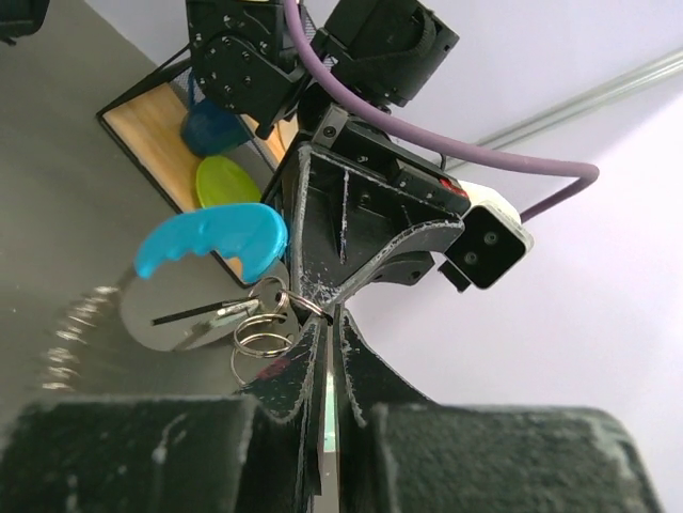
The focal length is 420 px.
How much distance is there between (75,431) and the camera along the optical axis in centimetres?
3.2

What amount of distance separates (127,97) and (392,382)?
54.9 cm

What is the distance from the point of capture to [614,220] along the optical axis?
28.59 inches

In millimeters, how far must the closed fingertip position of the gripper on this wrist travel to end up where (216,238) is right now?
59

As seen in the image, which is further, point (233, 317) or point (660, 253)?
point (660, 253)

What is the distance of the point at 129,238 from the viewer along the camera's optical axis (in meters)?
0.482

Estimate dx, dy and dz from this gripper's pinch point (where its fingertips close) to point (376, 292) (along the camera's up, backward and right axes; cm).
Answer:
(-5.1, -78.0, 8.1)

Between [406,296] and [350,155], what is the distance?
70.4 centimetres

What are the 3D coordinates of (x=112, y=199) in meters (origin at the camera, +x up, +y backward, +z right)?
(0.070, -0.480, -0.264)

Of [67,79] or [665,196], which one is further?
[665,196]

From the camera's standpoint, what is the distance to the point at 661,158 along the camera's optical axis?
28.45 inches

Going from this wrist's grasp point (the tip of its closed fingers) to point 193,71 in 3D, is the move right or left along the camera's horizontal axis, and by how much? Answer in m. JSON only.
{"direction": "left", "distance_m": 0.087}

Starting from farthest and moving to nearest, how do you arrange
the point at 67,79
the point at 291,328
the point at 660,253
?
the point at 660,253 → the point at 67,79 → the point at 291,328

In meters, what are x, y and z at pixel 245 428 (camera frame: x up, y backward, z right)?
(-0.014, -0.036, -0.008)

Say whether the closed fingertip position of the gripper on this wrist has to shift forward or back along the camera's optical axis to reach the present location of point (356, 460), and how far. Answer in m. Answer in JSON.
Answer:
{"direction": "back", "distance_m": 0.103}

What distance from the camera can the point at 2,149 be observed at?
0.391m

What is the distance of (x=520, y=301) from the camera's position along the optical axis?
2.489 ft

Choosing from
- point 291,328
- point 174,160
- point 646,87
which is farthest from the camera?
point 646,87

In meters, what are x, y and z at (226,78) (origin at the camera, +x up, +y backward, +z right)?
(0.110, -0.253, -0.070)

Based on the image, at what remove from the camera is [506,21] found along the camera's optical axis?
2.249 feet

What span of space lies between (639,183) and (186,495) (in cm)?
89.2

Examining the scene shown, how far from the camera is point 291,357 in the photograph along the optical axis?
0.099 m

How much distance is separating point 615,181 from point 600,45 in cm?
24.2

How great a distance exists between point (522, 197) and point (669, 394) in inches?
16.31

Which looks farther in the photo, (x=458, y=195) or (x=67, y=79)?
(x=67, y=79)

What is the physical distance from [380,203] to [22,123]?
413 mm

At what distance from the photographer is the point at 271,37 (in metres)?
0.239
